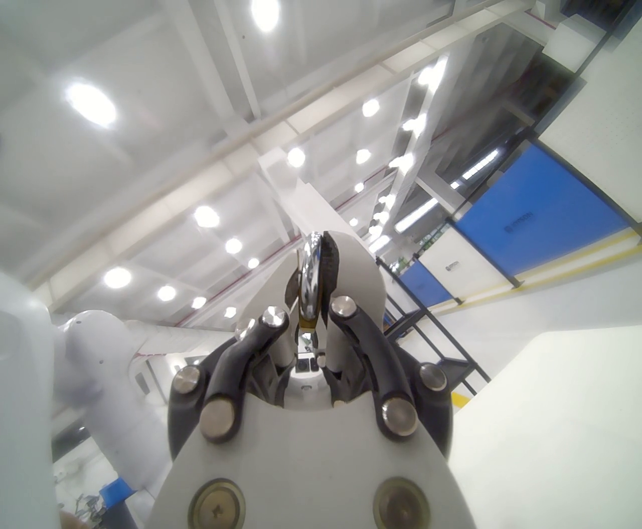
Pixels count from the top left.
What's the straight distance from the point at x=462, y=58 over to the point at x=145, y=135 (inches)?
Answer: 166.1in
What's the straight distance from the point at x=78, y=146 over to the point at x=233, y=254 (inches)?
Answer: 102.3in
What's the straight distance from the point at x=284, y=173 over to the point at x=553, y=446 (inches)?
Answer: 124.5in
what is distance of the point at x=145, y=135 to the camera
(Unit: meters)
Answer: 2.400m
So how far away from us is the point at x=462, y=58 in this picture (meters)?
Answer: 3.297m
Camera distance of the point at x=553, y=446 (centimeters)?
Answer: 29.1cm
